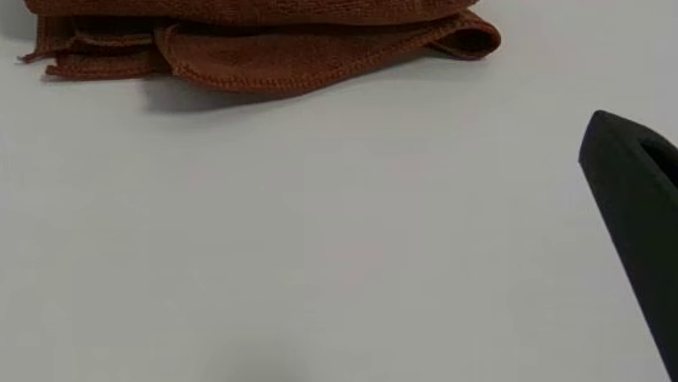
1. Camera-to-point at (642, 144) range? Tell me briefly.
It's roughly 116 millimeters from the lens.
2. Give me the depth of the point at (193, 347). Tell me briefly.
Its depth is about 211 millimeters.
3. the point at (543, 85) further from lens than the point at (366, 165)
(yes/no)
Yes.
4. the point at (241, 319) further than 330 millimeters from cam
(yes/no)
No.
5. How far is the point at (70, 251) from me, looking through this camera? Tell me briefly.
About 230 millimeters.
